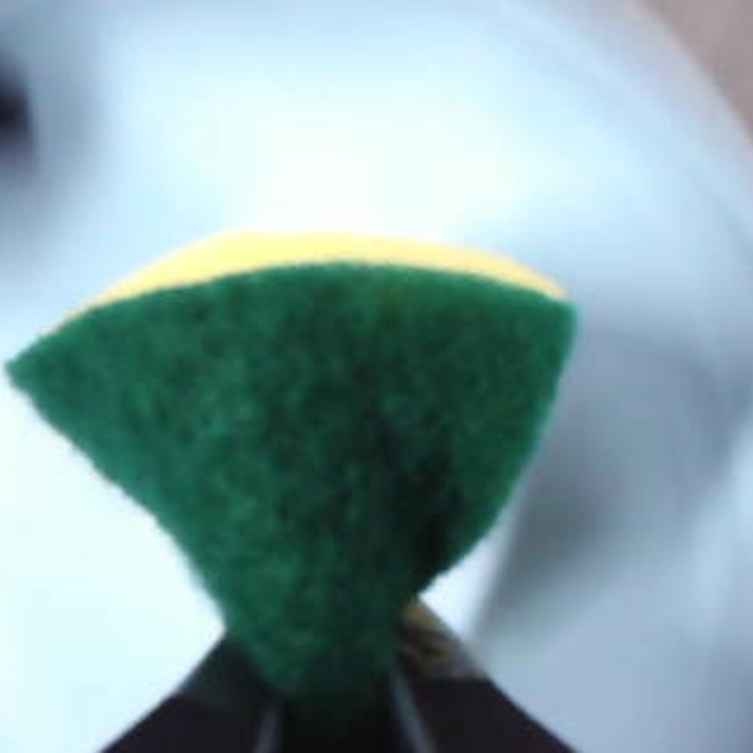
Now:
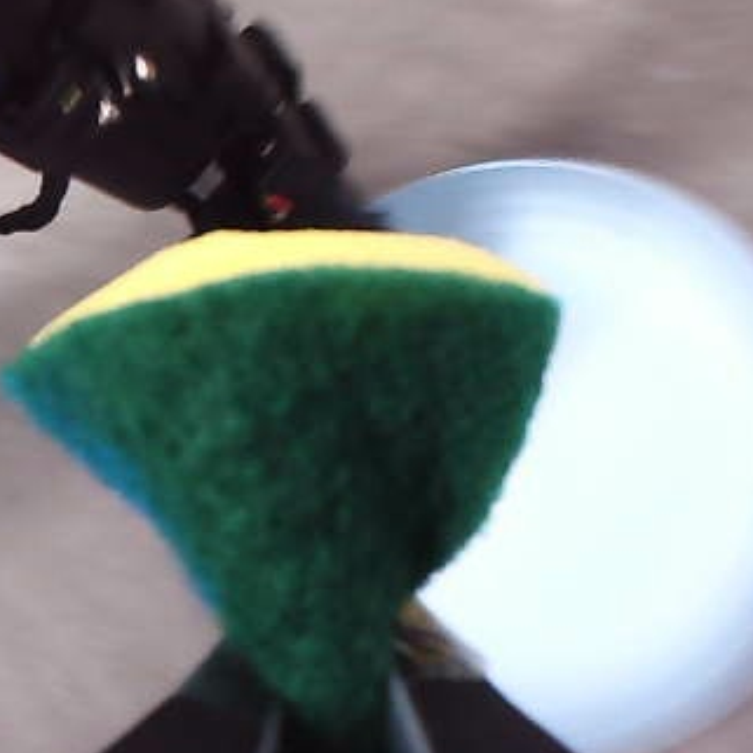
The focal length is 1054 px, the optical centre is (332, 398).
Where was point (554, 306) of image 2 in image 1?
moved
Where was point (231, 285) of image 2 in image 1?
moved
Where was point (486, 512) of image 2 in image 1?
moved
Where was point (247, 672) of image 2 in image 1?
on the gripper
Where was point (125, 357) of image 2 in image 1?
moved
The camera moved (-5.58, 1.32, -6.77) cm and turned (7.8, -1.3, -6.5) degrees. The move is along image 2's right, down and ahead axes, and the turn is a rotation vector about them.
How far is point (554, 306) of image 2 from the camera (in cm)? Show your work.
In image 1: it moved, so can't triangulate
Depth ≈ 10.9 cm
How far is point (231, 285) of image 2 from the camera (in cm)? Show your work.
In image 1: it moved, so can't triangulate
Depth ≈ 10.0 cm
